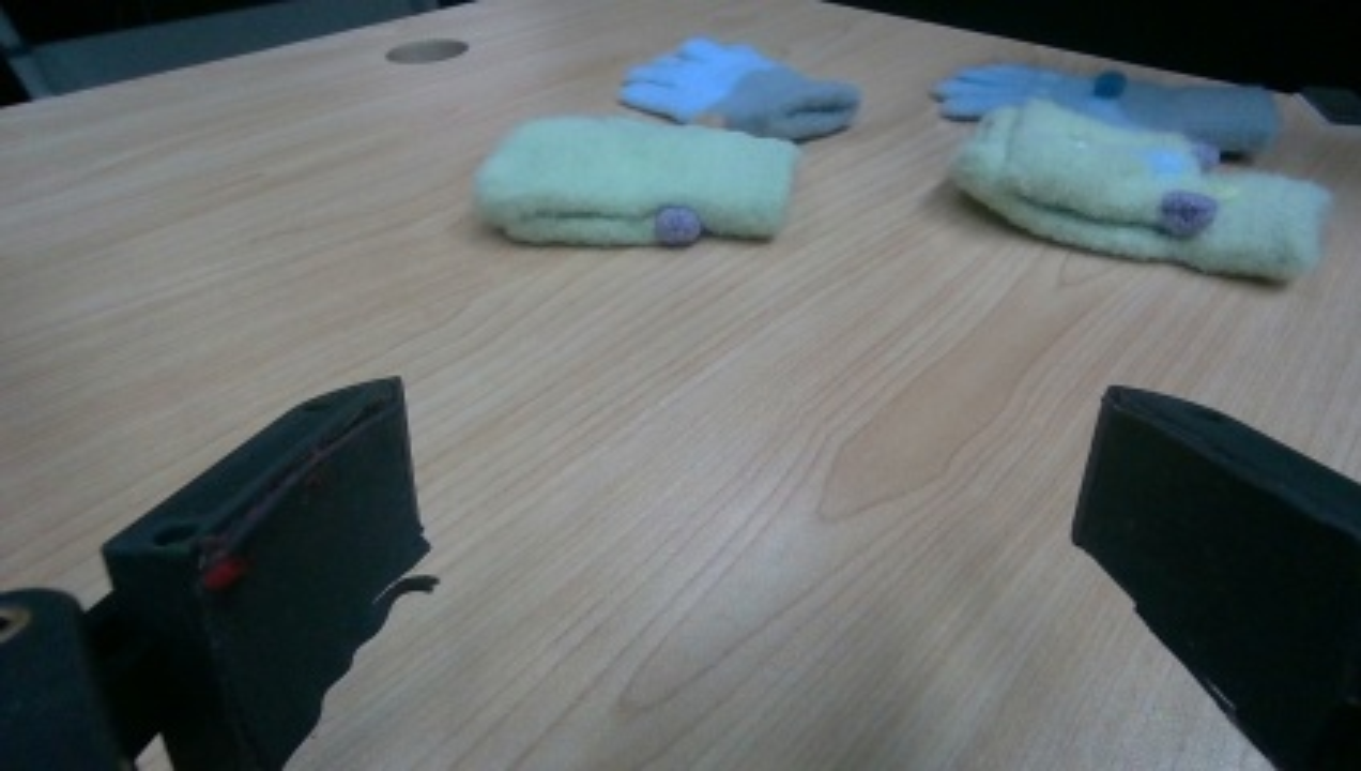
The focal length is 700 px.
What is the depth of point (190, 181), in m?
0.295
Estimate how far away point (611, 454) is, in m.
0.171
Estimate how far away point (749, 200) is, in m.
0.238
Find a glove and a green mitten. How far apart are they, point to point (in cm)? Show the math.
Glove: at (710, 85), depth ≈ 33.9 cm
Green mitten: at (589, 181), depth ≈ 23.8 cm
Offset across the image ≈ 8.9 cm
Depth offset = 33.9 - 23.8 = 10.1 cm
Total distance = √(offset across the image² + depth offset²) = √(8.9² + 10.1²) = 13.5 cm
